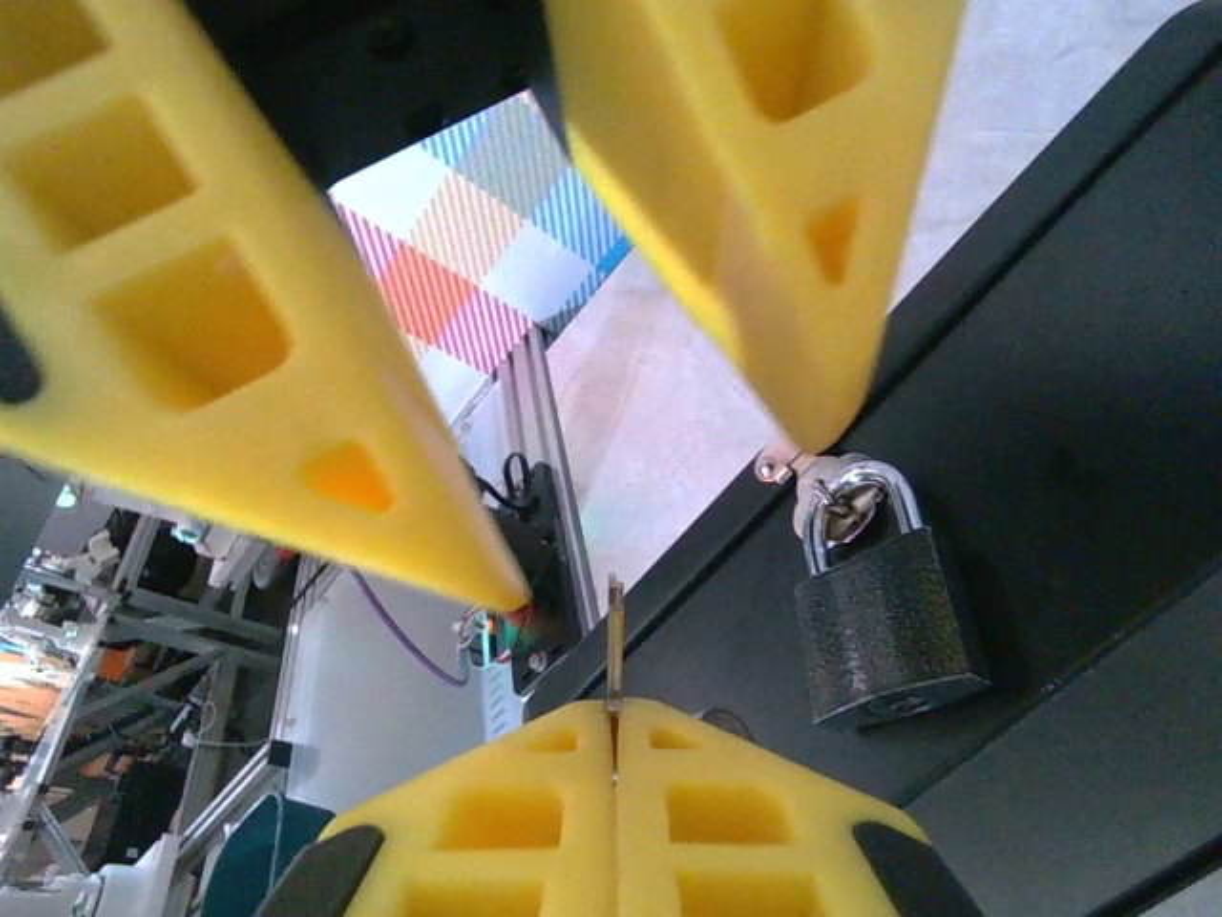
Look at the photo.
Grasp planning: width of the padlock at 892,654? No need to be exact. Reply in plain English. -> About 3 cm across.
What's the real length of the padlock at 892,654, longest dimension? No need to be exact. Reply in plain English. -> It comes to about 5 cm.
what is distance of the padlock at 892,654 to the camera
No need to be exact. Reply in plain English. -> About 13 cm from the camera.
